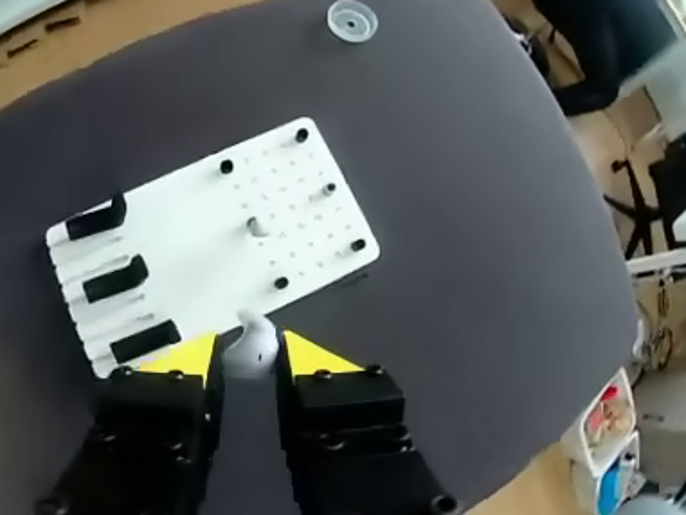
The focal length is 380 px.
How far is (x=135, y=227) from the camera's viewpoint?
316 millimetres

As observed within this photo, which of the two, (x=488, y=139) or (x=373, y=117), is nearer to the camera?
(x=373, y=117)

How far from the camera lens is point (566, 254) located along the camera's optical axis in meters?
0.439

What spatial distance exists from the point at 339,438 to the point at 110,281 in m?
0.282

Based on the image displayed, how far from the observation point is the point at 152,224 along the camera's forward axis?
320 millimetres

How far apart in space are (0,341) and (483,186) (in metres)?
0.559

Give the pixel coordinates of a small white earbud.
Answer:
(254, 344)

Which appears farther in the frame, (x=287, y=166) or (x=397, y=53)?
(x=397, y=53)

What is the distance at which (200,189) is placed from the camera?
335 millimetres

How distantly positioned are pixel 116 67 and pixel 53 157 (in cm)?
12.6

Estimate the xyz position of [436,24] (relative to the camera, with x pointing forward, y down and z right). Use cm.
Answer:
(43.5, -30.3, 14.2)

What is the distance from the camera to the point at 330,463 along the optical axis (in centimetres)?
7.2

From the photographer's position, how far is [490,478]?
38.6cm

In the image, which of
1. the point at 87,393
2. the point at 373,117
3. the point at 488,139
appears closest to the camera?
the point at 87,393

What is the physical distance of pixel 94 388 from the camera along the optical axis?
29.6cm

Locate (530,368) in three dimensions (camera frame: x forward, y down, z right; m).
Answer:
(0.409, 0.138, 0.230)

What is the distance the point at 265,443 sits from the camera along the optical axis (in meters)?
0.332

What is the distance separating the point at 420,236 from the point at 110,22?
4.655 feet
